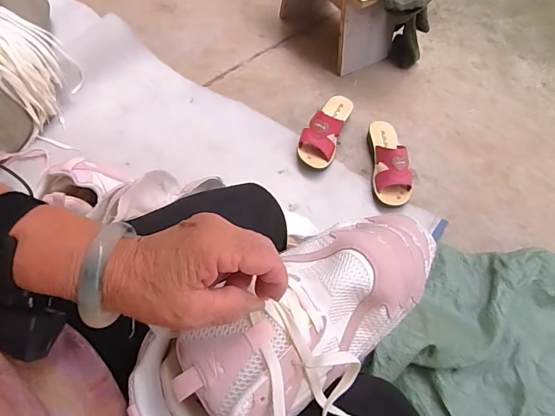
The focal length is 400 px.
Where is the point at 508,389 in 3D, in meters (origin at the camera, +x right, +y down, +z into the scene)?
(0.396, 0.310, 0.684)

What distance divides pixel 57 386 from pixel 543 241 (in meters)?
0.93

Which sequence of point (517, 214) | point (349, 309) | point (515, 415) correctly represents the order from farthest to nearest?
1. point (517, 214)
2. point (515, 415)
3. point (349, 309)

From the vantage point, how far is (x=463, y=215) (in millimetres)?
891

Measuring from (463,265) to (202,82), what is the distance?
75.9 centimetres

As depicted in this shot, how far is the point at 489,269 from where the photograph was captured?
0.79m

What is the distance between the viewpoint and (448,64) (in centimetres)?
112.6

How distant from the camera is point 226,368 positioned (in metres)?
0.29

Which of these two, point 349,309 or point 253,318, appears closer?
point 253,318

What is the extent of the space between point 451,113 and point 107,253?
999 millimetres

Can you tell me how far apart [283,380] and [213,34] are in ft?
3.52

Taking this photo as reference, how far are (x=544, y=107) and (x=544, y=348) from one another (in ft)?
2.13

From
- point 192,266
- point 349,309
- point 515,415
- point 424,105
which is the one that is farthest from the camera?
point 424,105

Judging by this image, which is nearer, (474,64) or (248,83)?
(248,83)

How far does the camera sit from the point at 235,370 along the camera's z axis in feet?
0.95

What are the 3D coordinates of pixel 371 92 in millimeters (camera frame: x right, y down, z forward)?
(248, -303, 1048)

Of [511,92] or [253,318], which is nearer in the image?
[253,318]

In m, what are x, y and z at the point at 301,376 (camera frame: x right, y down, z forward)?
(0.018, 0.129, 0.306)

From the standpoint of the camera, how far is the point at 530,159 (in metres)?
0.96

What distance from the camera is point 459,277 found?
77.8 cm

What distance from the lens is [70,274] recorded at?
22.9cm

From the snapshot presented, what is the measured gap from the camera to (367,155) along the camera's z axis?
0.94 metres

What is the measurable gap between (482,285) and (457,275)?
1.96 inches
